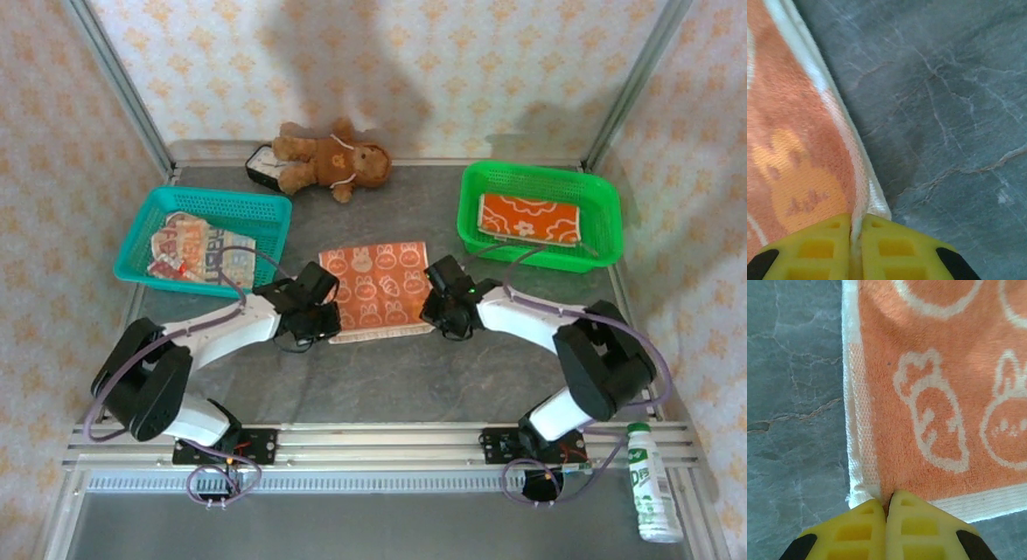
How far is it from the fingertips to the towel at (x=755, y=116)?
A: 39 mm B: 68 mm
Answer: B
